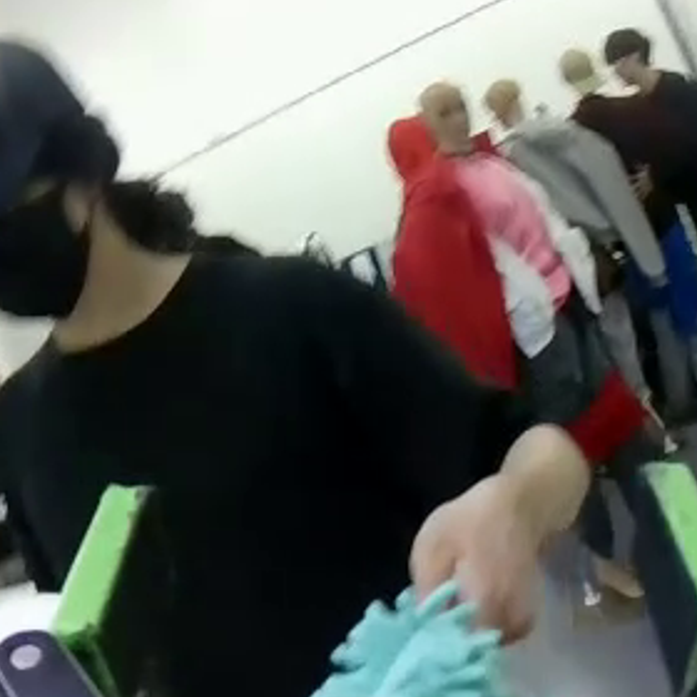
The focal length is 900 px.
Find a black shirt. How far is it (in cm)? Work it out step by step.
Pixel: (297, 421)
Opposite edges: (90, 349), (377, 598)
Apparent size = sqrt((377 - 90)^2 + (598 - 349)^2) = 380 px
Actual size ≈ 34.2 cm
Depth = focal length * actual size / apparent size = 900 * 34.2 / 380 = 81.0 cm
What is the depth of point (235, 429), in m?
0.749
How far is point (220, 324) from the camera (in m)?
0.776
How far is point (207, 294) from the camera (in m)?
0.789
